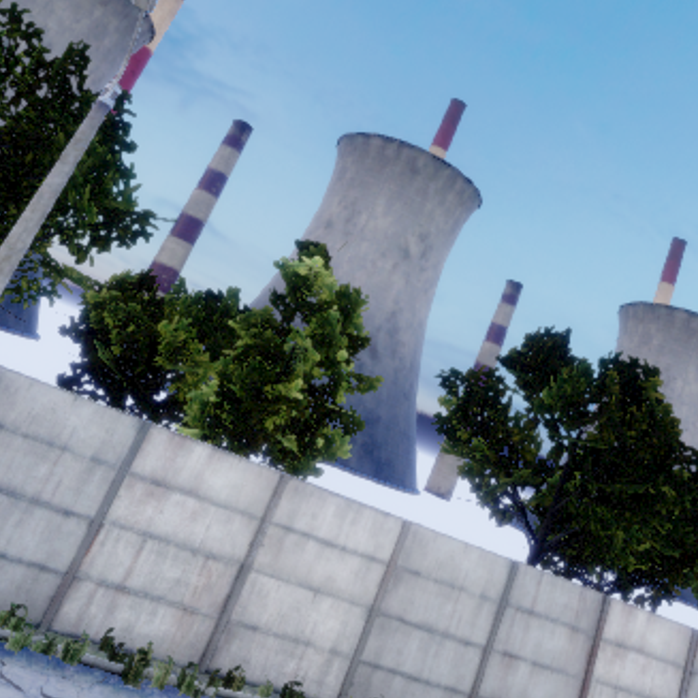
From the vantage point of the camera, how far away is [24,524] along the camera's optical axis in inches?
536

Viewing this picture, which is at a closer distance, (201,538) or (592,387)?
(201,538)

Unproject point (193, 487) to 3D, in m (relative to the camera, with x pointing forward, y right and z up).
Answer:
(14.37, -2.86, -2.51)

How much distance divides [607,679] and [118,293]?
15484mm

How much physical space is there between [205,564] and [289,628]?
2.15m

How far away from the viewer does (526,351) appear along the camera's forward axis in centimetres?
2225

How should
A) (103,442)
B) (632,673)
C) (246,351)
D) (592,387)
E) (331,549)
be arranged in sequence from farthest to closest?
(592,387) > (632,673) > (246,351) > (331,549) > (103,442)

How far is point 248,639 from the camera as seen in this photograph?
14.8 m

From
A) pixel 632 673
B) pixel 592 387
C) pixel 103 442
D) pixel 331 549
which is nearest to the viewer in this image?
pixel 103 442

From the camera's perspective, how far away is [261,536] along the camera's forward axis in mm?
14724

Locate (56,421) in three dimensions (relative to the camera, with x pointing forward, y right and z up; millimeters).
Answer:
(13669, -5173, -1148)

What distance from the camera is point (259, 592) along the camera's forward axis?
14.8 m

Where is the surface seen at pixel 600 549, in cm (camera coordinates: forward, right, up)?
(1944, 710, -543)

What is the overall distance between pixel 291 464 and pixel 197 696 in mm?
5089

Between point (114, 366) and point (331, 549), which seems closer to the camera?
point (331, 549)

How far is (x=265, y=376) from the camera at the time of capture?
15.5 metres

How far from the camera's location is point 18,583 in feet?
44.8

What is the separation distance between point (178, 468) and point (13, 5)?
10720 millimetres

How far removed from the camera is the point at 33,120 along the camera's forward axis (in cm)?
1621

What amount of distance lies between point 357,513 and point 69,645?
5.44 meters

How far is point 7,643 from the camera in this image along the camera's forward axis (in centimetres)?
1262

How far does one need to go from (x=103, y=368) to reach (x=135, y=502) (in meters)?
6.65

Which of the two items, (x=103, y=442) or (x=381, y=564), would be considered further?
(x=381, y=564)
